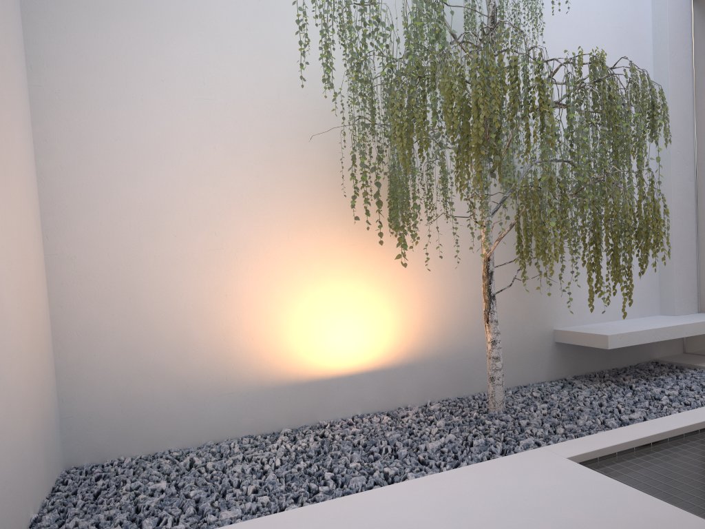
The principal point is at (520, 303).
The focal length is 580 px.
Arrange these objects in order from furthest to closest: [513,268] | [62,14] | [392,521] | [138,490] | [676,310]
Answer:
[676,310] > [513,268] > [62,14] > [138,490] > [392,521]

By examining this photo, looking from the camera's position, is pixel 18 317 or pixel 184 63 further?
pixel 184 63

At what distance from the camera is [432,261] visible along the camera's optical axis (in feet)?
13.6

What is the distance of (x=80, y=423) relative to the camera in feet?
10.3

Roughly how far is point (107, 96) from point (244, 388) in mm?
1801

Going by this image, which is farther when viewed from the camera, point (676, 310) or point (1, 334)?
point (676, 310)

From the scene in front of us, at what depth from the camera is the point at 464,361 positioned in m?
4.30

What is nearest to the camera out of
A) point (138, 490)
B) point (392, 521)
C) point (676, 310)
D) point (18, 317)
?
point (392, 521)

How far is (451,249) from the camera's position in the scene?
422 cm

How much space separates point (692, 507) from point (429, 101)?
10.5 ft

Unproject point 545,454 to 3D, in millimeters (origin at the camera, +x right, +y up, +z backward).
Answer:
(159, -725, -2788)

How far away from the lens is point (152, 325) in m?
3.31

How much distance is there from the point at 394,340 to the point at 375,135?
137 cm

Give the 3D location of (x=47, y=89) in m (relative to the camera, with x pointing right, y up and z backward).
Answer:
(-2.48, 1.12, -3.03)

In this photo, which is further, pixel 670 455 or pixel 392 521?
pixel 670 455

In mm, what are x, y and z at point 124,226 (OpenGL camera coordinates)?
(-2184, 427, -3225)

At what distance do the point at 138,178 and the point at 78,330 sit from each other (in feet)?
2.90

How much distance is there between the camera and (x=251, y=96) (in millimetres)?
3523

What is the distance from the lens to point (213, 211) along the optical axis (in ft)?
11.3

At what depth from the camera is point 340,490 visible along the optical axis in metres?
2.55

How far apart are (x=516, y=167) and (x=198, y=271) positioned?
2305 mm

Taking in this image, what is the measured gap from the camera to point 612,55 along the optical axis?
4.90 m

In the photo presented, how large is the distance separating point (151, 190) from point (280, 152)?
744 millimetres
